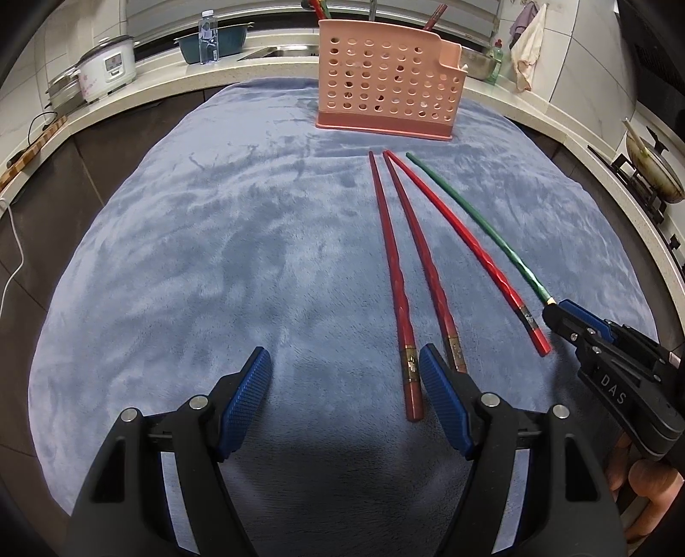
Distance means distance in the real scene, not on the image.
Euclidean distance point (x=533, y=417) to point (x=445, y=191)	210 mm
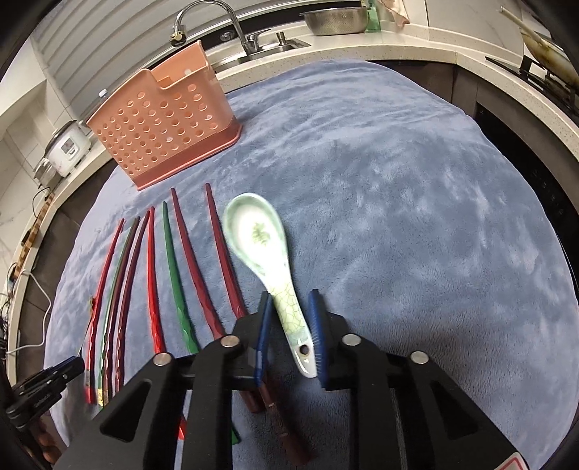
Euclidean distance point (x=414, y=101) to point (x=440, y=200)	184 mm
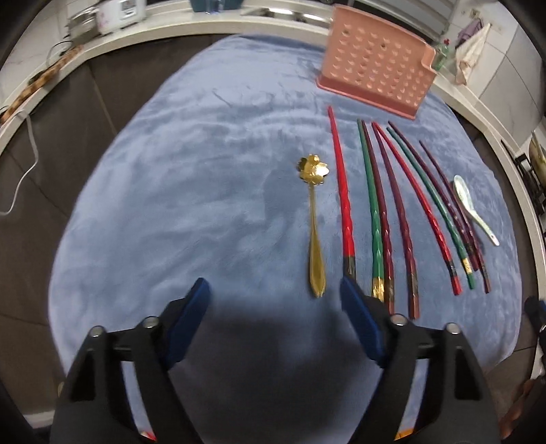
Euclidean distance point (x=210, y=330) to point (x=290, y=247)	80 mm
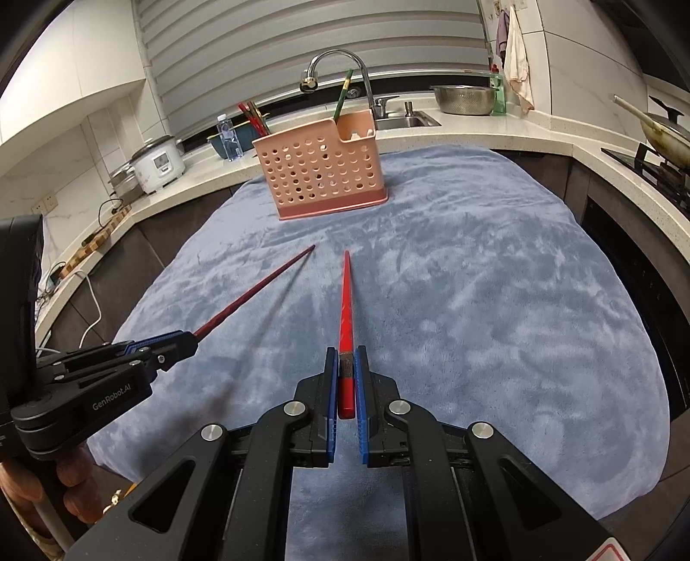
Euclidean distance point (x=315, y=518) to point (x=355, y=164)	401 mm
